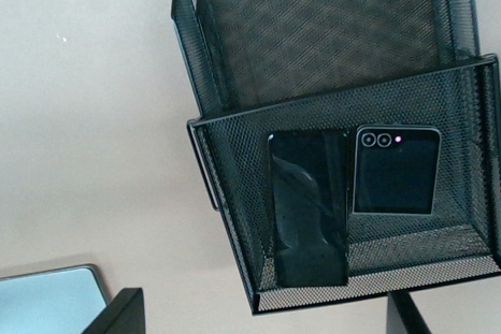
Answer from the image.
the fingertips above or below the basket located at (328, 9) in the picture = Below
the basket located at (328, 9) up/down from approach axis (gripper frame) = Up 18 cm
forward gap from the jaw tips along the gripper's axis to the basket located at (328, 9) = 31 cm
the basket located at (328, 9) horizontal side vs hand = Right
